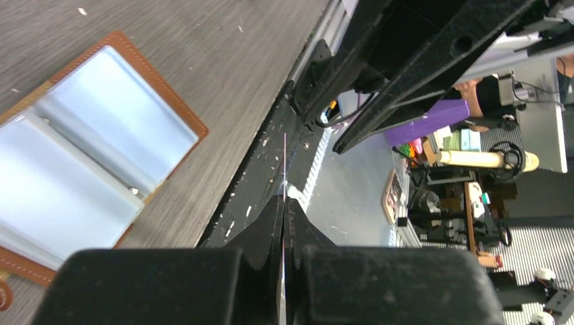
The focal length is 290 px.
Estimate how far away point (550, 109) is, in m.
0.816
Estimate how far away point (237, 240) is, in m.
0.086
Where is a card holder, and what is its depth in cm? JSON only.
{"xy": [100, 133], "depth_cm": 20.3}
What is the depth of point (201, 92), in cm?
30.3
